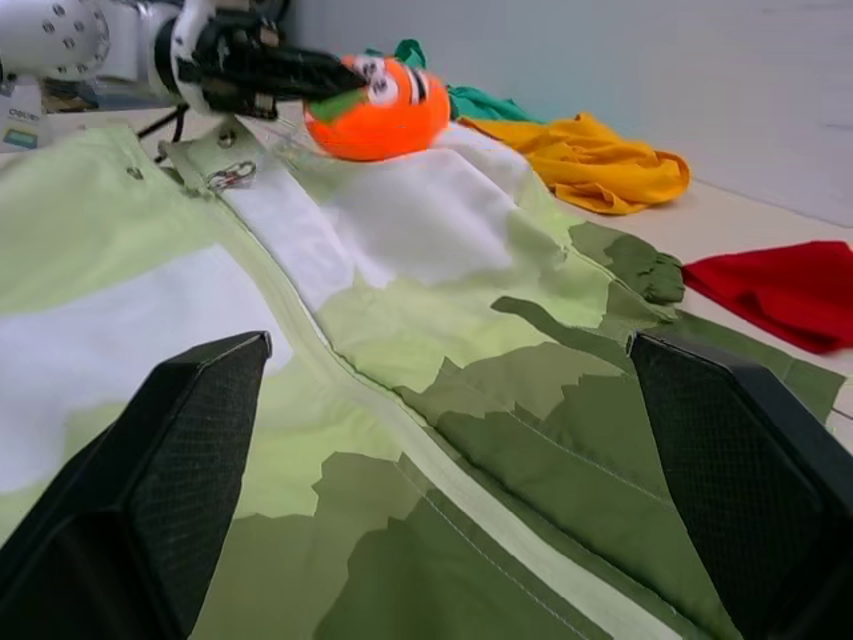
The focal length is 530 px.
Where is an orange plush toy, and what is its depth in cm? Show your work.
Location: (389, 119)
Opposite edges: (377, 58), (377, 159)
Size in the image = 159 − 58 = 101 px
Real size ≈ 6.2 cm
Depth = focal length × real size / size in the image = 530 × 6.2 / 101 = 32.5 cm
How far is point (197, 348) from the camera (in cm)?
8.7
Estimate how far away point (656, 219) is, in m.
0.556
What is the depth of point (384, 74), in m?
0.336
